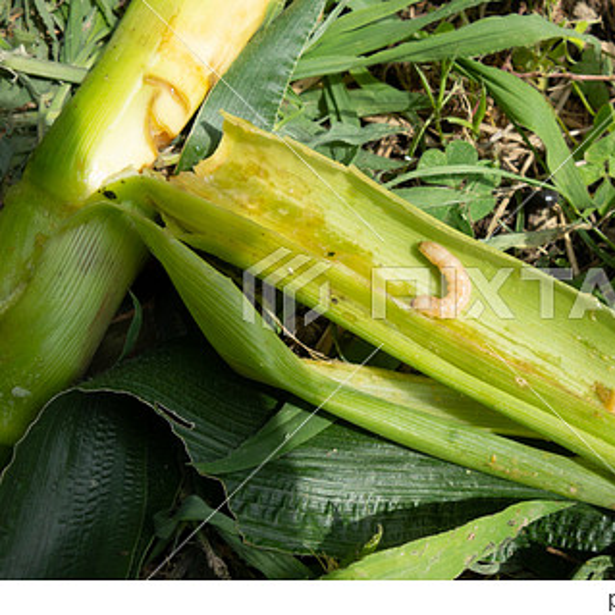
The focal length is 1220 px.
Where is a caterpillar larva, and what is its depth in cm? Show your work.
Position in the image: (452, 284)
Edge pixels: (438, 243), (448, 317)
Span in pixels = √((448 - 438)² + (317 - 243)²) = 75 px
Real span ≈ 1.7 cm
Depth = focal length × real span / span in pixels = 1220 × 1.7 / 75 = 27.7 cm
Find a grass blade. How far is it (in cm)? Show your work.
Position in the image: (536, 124)
Edge pixels: (471, 60), (592, 207)
Span in pixels = √((592 - 471)² + (207 - 60)²) = 190 px
Real span ≈ 5.1 cm
Depth = focal length × real span / span in pixels = 1220 × 5.1 / 190 = 32.7 cm
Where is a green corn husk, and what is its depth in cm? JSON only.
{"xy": [392, 398], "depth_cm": 28.7}
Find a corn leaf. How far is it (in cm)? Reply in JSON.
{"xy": [305, 475], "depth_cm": 28.3}
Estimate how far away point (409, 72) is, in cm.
34.5
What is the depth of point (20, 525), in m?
0.271
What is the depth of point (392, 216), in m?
0.281
